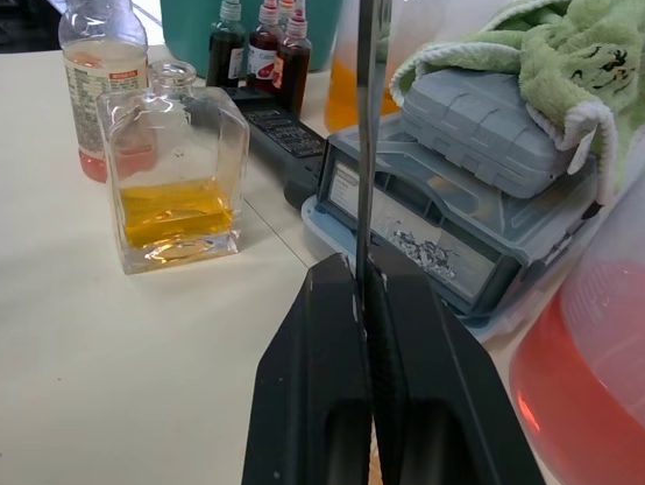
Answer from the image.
**Question:** If I'm looking through this camera, how far away is the surface at (615, 19)?
Options: 6.1 inches | 11.7 inches
**Answer:** 11.7 inches

**Question:** If I'm looking through this camera, how far away is the surface at (441, 230)?
Options: 36.2 inches | 12.0 inches | 20.8 inches | 62.9 inches
**Answer:** 12.0 inches

**Question:** If I'm looking through this camera, how far away is the surface at (285, 252)?
Options: 10.4 inches | 15.0 inches
**Answer:** 15.0 inches

**Question:** If I'm looking through this camera, how far away is the surface at (531, 145)?
Options: 4.1 inches | 11.7 inches | 6.9 inches
**Answer:** 11.7 inches

**Question:** If I'm looking through this camera, how far away is the surface at (614, 287)?
Options: 9.1 inches | 4.5 inches
**Answer:** 9.1 inches

**Question:** If I'm looking through this camera, how far away is the surface at (36, 371)?
Options: 10.2 inches | 16.8 inches
**Answer:** 10.2 inches

